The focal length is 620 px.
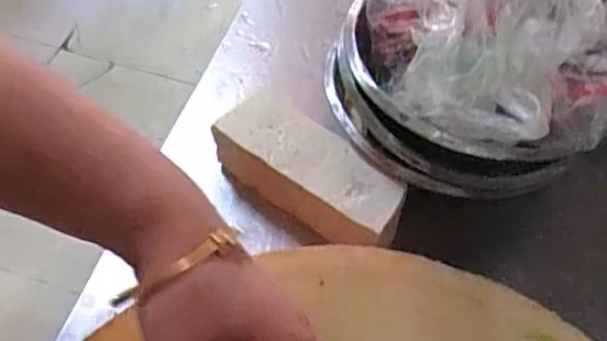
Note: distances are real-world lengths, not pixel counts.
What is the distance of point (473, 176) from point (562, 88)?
0.080 meters

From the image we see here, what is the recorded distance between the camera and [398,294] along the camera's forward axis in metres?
0.371

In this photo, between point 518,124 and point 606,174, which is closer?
point 518,124

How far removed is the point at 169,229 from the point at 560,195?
41.7 cm

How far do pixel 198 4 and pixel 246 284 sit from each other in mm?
1584

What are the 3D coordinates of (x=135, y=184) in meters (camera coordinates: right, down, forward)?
(-0.072, 0.006, 0.267)

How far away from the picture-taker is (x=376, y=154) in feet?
1.442

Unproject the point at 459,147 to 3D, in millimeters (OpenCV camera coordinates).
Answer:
(98, -14, 388)

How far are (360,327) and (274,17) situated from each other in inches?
13.15

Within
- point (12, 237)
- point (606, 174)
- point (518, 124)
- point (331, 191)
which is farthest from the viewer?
point (12, 237)

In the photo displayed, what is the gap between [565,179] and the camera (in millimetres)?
558

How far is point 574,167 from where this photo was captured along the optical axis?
549 mm

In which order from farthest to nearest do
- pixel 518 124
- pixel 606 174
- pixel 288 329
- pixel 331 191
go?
pixel 606 174 → pixel 331 191 → pixel 518 124 → pixel 288 329

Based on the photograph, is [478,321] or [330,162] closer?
[478,321]

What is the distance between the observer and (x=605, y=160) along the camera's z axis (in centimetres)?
54.5

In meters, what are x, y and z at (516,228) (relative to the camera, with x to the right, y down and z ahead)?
(0.203, 0.055, 0.589)

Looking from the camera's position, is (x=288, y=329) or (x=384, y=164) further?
(x=384, y=164)

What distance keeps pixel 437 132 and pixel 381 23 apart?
96mm

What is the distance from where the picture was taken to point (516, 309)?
0.367 metres

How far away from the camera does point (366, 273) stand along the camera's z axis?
14.85 inches

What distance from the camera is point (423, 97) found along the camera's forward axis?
0.380m

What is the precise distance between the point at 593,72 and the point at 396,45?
13.2cm

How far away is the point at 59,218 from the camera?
286 millimetres
